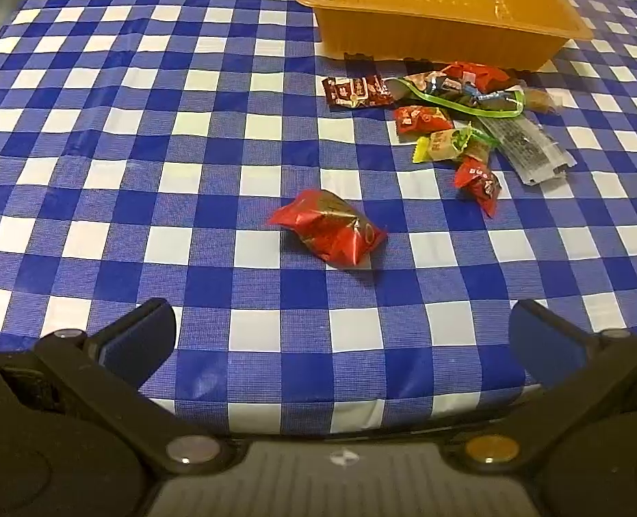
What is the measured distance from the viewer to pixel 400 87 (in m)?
0.375

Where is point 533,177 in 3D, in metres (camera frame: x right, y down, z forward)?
(0.155, -0.055, 0.343)

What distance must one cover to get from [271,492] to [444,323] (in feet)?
0.791

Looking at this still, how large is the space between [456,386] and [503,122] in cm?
21.0

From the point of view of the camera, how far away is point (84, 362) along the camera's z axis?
84 mm

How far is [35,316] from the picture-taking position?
0.869 ft

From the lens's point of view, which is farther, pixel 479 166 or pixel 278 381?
pixel 479 166

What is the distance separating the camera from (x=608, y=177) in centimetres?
36.6

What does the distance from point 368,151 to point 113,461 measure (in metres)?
0.332

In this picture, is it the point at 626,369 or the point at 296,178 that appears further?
the point at 296,178

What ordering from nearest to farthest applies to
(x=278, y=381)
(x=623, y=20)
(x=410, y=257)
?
(x=278, y=381)
(x=410, y=257)
(x=623, y=20)

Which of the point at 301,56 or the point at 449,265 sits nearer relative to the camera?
the point at 449,265

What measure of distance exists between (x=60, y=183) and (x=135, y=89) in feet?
0.363

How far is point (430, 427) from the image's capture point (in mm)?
269

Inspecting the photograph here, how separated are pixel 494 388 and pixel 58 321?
0.248 metres

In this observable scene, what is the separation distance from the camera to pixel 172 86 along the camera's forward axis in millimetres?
390

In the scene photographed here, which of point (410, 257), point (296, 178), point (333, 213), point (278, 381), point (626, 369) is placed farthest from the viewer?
point (296, 178)

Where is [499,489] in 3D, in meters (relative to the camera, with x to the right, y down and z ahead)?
(0.022, 0.029, 0.056)

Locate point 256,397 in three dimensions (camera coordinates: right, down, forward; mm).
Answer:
(-32, 72, 257)

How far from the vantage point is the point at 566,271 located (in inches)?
12.28

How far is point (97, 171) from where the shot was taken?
0.331 metres

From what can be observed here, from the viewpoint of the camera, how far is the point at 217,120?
37.2 centimetres

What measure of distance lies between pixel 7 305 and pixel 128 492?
26.6cm
